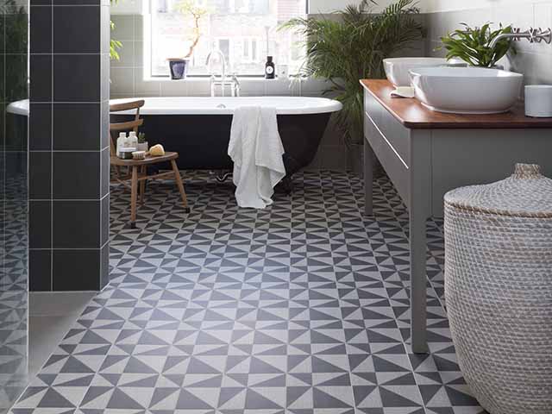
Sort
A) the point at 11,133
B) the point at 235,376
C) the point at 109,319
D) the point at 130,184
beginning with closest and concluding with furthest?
the point at 11,133
the point at 235,376
the point at 109,319
the point at 130,184

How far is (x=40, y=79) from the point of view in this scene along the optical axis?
143 inches

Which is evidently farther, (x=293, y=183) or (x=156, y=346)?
(x=293, y=183)

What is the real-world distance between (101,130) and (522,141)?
193cm

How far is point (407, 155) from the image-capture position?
301 cm

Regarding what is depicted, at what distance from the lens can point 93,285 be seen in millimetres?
3773

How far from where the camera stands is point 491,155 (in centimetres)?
290

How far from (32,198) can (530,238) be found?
2.37m

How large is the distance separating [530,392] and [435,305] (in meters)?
1.24

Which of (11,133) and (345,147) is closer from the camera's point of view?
(11,133)

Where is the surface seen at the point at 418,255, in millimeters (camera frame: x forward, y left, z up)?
(2979, -548, -187)

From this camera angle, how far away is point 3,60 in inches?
90.5

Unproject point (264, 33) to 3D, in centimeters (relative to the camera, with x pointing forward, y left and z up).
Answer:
(760, 11, 170)

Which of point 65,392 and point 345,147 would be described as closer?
point 65,392

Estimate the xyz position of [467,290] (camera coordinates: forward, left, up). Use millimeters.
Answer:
(2457, -605, -264)

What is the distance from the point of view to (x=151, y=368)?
290 centimetres

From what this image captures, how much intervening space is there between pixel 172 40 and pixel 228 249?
12.0 feet

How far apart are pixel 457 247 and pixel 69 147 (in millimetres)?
1998

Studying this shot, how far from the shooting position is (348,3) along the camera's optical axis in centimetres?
711

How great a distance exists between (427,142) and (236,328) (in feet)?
3.73

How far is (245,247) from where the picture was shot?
463 cm

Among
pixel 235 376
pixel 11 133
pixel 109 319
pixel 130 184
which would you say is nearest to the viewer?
pixel 11 133

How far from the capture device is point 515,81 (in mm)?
3008
